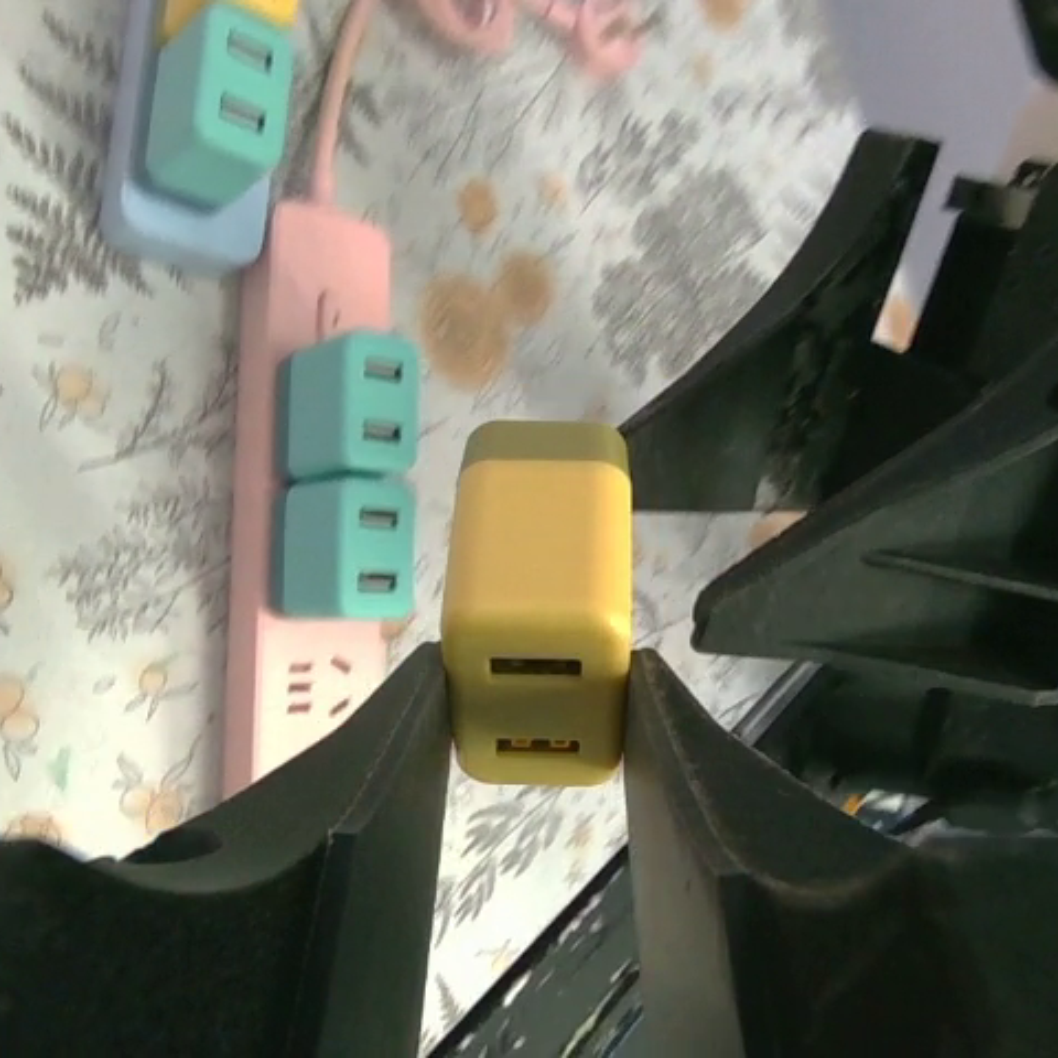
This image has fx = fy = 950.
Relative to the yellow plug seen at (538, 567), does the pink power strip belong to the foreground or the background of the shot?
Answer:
the background
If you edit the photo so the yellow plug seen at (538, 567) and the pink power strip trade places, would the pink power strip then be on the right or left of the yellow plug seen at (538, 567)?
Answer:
right
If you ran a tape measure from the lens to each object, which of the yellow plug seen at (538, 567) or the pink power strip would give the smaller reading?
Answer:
the yellow plug
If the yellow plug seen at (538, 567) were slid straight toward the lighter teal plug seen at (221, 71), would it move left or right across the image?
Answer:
left
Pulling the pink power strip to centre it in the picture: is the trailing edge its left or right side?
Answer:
left
